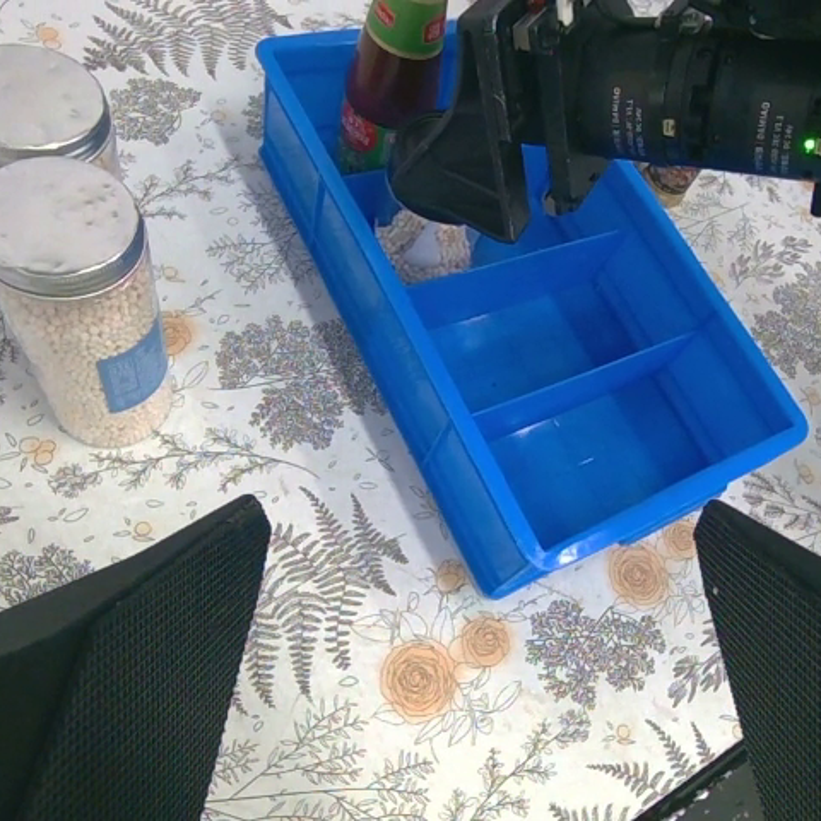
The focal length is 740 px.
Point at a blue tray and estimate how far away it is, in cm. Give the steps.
Position in the image: (584, 426)
Edge pixels: (356, 337), (647, 190)
Span in the image = √((647 − 356)² + (337 − 190)²) = 326 px
True span ≈ 20.4 cm
Depth = focal length × true span / span in the image = 740 × 20.4 / 326 = 46.3 cm
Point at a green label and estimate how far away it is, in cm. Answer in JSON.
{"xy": [402, 38], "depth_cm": 37.6}
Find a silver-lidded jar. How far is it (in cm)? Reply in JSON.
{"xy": [19, 94], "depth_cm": 28.3}
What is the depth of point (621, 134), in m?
0.301
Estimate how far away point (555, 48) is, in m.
0.279
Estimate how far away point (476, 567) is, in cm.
40.1
